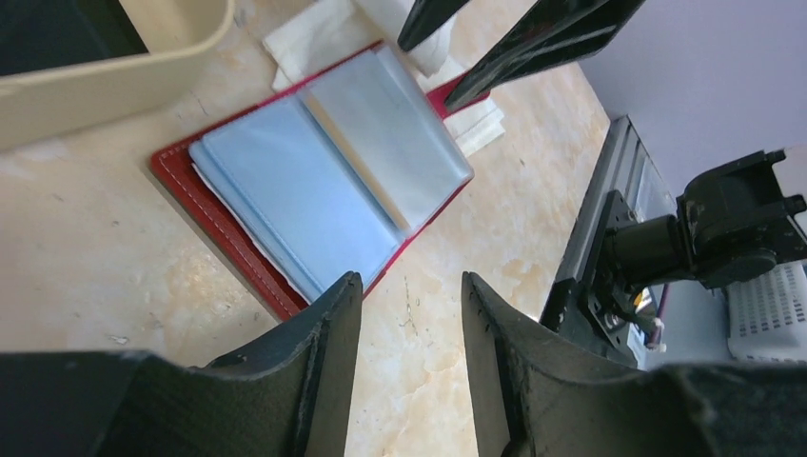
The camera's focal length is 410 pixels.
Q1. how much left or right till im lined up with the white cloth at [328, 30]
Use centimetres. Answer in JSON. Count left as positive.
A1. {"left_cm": 4.7}

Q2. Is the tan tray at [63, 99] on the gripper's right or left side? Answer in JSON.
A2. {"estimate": "left"}

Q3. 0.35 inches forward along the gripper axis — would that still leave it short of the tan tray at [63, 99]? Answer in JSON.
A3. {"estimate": true}

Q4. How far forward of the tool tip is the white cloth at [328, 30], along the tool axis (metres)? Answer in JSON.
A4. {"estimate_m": 0.155}

